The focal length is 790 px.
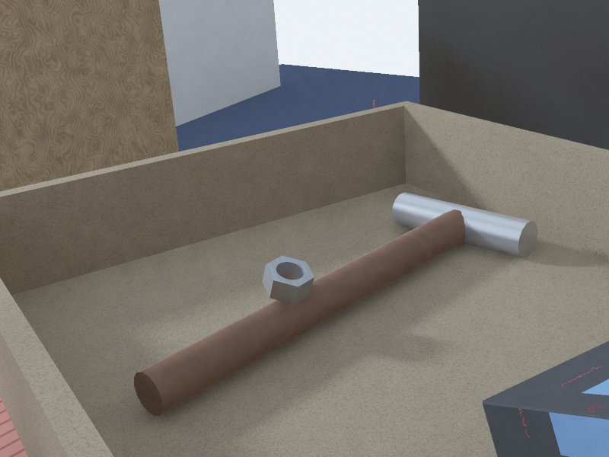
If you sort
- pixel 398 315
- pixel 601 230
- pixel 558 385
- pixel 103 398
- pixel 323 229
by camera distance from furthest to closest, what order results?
pixel 323 229 → pixel 601 230 → pixel 398 315 → pixel 103 398 → pixel 558 385

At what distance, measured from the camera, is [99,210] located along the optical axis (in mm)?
571

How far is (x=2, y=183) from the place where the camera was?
2.907 ft

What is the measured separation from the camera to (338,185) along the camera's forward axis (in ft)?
2.228

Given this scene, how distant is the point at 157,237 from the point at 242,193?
3.06 inches

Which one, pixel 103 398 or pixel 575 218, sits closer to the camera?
pixel 103 398

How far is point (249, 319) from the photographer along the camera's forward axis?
443 millimetres

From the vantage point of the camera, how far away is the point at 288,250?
593 mm

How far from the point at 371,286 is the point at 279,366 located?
0.091 m

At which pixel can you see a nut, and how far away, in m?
[288,279], 0.454 m

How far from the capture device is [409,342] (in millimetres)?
456

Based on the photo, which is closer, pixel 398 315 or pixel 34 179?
pixel 398 315

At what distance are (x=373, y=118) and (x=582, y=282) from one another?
0.245 metres

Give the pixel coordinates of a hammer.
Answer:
(330, 295)

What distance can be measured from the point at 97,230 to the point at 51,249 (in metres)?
0.035

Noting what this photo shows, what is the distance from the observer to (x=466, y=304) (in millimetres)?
495

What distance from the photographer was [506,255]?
0.558 meters

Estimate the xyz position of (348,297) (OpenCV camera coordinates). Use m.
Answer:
(0.027, 0.043, 0.485)

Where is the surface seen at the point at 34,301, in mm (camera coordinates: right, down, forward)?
(-187, 50, 543)
